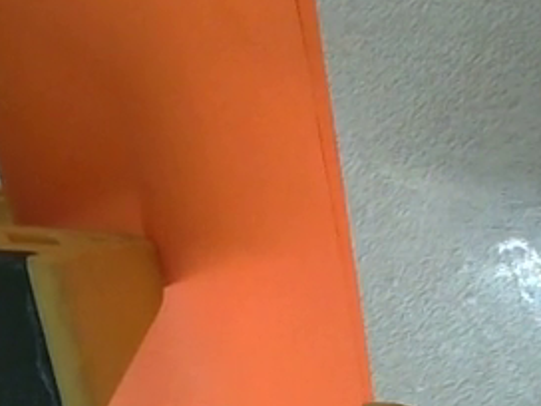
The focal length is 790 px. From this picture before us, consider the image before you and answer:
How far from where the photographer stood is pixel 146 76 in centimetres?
14.6

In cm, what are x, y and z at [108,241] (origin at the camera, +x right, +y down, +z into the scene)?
(-3.1, 0.7, 15.3)

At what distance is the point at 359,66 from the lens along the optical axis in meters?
0.113

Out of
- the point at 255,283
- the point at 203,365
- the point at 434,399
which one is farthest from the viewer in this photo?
the point at 203,365

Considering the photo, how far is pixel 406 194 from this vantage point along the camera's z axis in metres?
0.115

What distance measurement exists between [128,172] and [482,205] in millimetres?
81

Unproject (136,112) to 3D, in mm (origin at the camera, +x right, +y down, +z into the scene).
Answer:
(-26, -18, 152)

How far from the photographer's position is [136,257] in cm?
15.8

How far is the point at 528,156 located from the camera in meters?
0.098

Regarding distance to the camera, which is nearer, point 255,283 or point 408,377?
point 408,377

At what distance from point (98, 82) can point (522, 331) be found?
0.092m

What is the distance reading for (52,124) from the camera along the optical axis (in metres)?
0.167

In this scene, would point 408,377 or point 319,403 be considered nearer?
point 408,377

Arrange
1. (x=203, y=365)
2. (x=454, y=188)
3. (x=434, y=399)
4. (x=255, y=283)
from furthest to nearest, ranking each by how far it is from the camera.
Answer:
(x=203, y=365) → (x=255, y=283) → (x=434, y=399) → (x=454, y=188)

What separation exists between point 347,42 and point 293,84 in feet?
0.046

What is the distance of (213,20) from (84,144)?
4.9 cm

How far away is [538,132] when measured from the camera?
0.095 metres

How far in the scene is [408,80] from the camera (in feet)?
0.351

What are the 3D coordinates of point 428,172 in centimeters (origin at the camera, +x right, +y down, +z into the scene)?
(2.3, -0.4, 11.1)

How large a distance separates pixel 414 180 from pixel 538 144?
22mm

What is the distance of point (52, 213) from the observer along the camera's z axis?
0.588ft

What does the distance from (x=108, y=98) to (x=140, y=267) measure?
0.113 ft

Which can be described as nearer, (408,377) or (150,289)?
(408,377)
